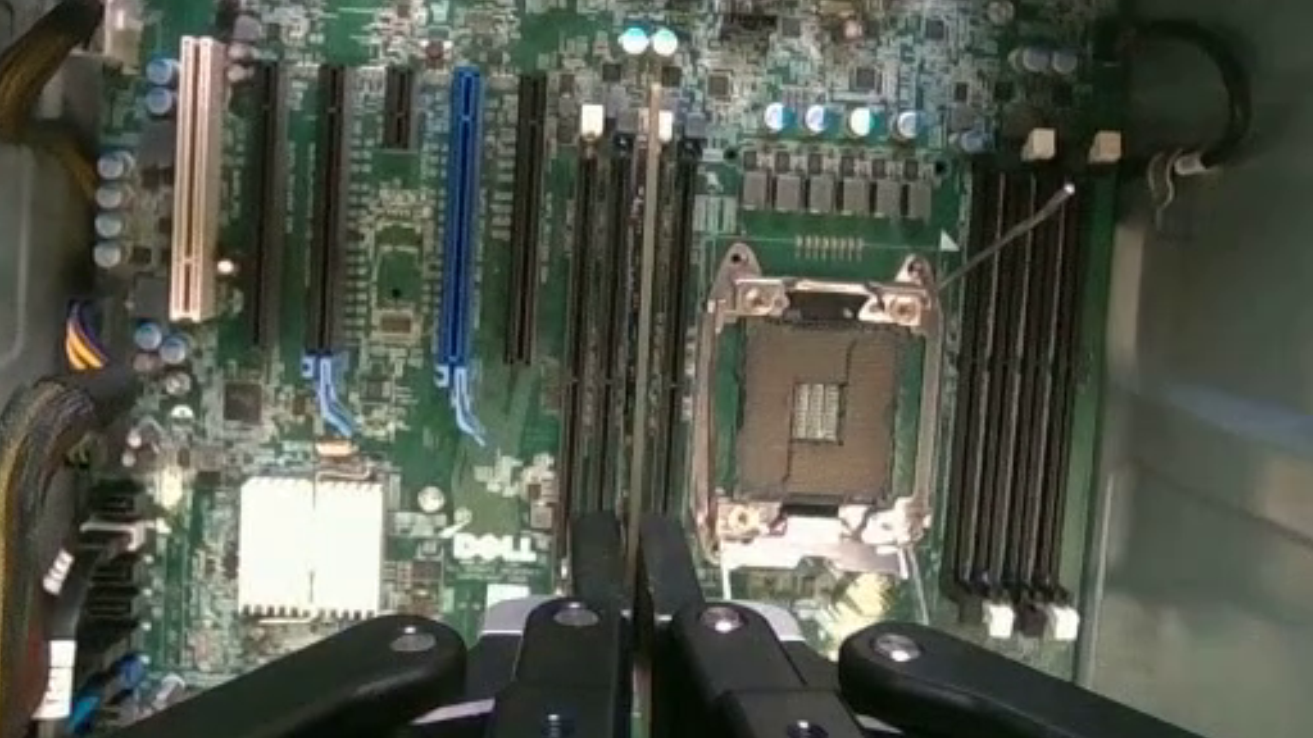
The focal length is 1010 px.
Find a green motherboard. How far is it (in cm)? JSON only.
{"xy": [503, 160], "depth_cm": 31.4}
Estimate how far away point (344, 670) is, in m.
0.10
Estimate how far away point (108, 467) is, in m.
0.32
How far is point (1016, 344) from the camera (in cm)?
31.8
